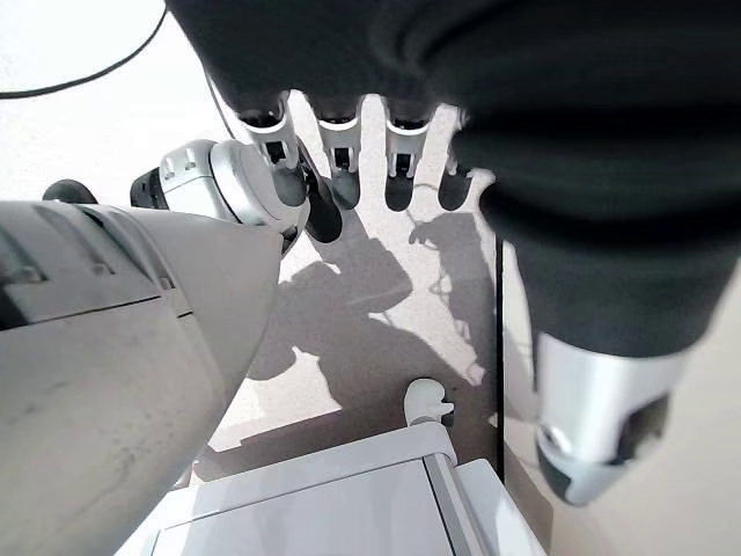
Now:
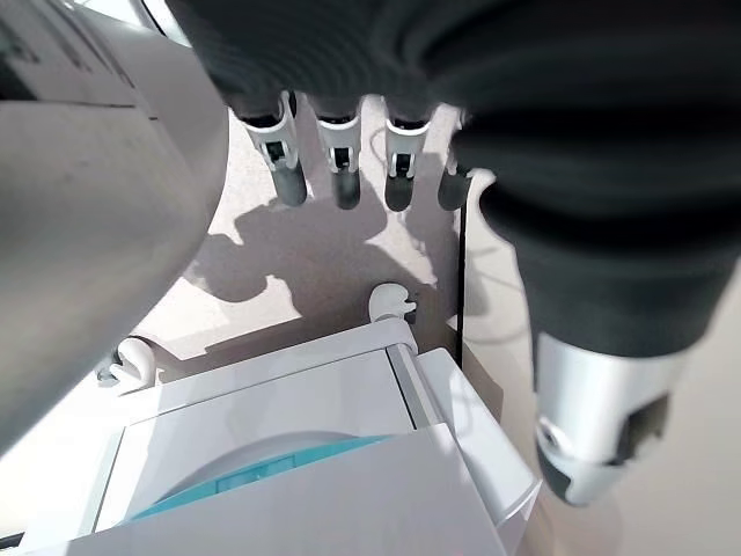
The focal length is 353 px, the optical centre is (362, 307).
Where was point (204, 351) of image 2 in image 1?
[240, 443]
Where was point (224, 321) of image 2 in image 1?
[260, 414]
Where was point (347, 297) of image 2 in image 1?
[383, 392]
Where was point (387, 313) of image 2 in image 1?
[423, 415]
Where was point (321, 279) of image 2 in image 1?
[357, 376]
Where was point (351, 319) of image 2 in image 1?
[387, 420]
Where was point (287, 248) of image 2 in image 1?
[326, 347]
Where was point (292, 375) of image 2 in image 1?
[326, 483]
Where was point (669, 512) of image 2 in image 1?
out of view
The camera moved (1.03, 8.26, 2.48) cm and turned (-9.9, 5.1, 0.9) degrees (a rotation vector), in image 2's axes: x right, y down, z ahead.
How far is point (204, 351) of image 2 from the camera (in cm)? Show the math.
In image 1: (240, 443)
Lens distortion: small
Corrected for the turn = (240, 443) rotated by (9.9, -5.1, -0.9) degrees = (212, 382)
Parallax in y = 382 - 351 = 31 px
Pixels from centre = 382 - 307 = 75 px
Depth = (focal length * move down - pixels from centre * move ahead) / parallax = (353 * 8.26 - 75 * 2.48) / 31 = (2915.78 - 186) / 31 = 2729.78 / 31 = 88.1 cm
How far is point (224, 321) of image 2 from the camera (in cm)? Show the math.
In image 1: (260, 414)
Lens distortion: small
Corrected for the turn = (260, 414) rotated by (9.9, -5.1, -0.9) degrees = (231, 354)
Parallax in y = 354 - 321 = 33 px
Pixels from centre = 354 - 307 = 47 px
Depth = (focal length * move down - pixels from centre * move ahead) / parallax = (353 * 8.26 - 47 * 2.48) / 33 = (2915.78 - 116.56) / 33 = 2799.22 / 33 = 84.8 cm
